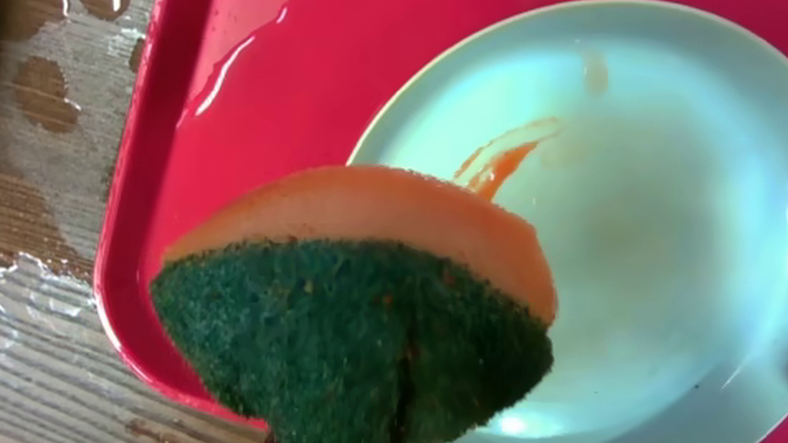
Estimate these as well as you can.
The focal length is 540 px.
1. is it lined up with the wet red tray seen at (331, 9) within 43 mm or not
no
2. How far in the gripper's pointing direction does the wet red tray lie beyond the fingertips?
about 135 mm
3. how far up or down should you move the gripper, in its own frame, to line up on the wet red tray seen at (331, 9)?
59 mm up
